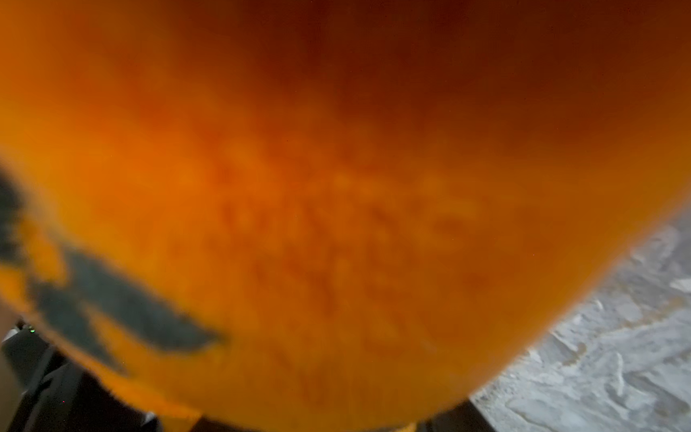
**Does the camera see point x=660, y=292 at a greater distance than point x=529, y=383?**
nope

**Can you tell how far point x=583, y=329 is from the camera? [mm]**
102 millimeters

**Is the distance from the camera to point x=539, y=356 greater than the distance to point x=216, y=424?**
yep

